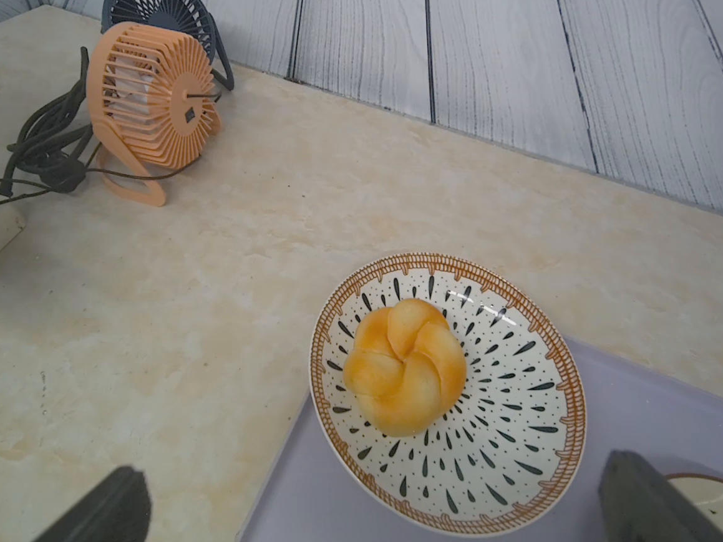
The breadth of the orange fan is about 4.9 inches.
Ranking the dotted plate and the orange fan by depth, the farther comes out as the orange fan.
